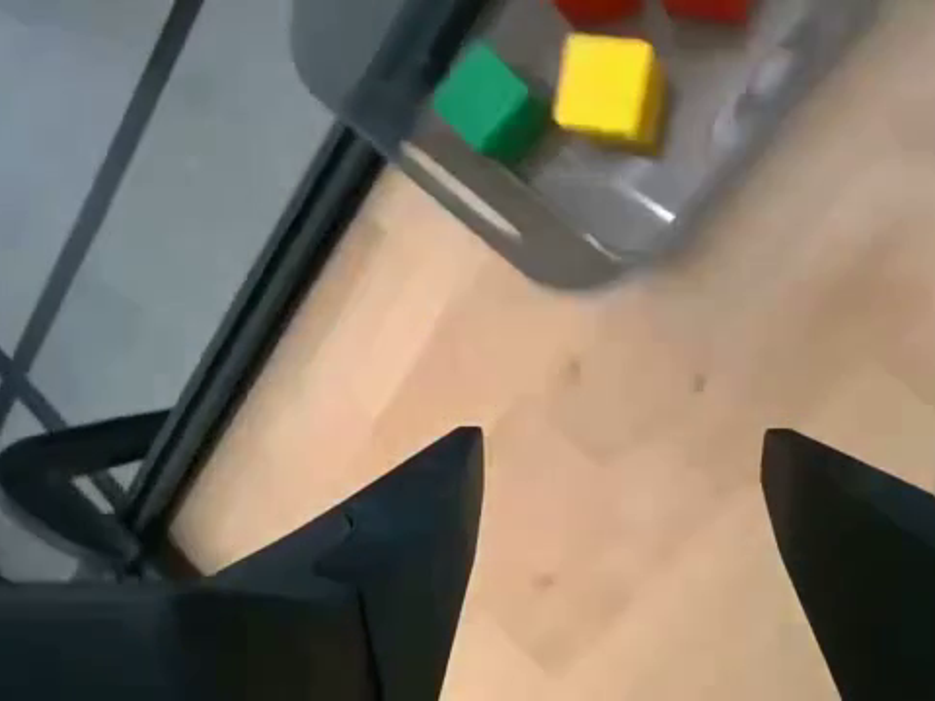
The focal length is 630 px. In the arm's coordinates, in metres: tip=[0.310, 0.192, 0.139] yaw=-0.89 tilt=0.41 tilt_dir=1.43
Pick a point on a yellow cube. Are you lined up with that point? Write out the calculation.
Yellow cube: pixel (608, 100)
Spot straight below the gripper: (697, 387)
Gap right in the picture ≈ -0.027 m
Gap up in the picture ≈ 0.100 m
Picture right, in the arm's axes = (cos(yaw), sin(yaw)) = (cos(-0.89), sin(-0.89)) = (0.629, -0.777)
Picture up, in the arm's axes = (-sin(yaw), cos(yaw)) = (0.777, 0.629)
Move = gap right × picture right + gap up × picture up = -0.027 × (0.629, -0.777) + 0.100 × (0.777, 0.629) = (0.061, 0.084) m
Goal = tip + move = (0.310, 0.192) + (0.061, 0.084) = (0.371, 0.276) m
Distance to move = √(0.061² + 0.084²) = 0.104 m
Lined up (within 0.02 m)? 0.104 ≥ 0.02, so no
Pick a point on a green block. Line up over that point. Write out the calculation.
Green block: pixel (487, 106)
Spot straight below the gripper: (697, 387)
Gap right in the picture ≈ -0.072 m
Gap up in the picture ≈ 0.103 m
Picture right, in the arm's axes = (cos(yaw), sin(yaw)) = (cos(-0.89), sin(-0.89)) = (0.629, -0.777)
Picture up, in the arm's axes = (-sin(yaw), cos(yaw)) = (0.777, 0.629)
Move = gap right × picture right + gap up × picture up = -0.072 × (0.629, -0.777) + 0.103 × (0.777, 0.629) = (0.035, 0.121) m
Goal = tip + move = (0.310, 0.192) + (0.035, 0.121) = (0.345, 0.313) m
Distance to move = √(0.035² + 0.121²) = 0.126 m
Lined up before moving (within 0.02 m)? 0.126 ≥ 0.02, so no
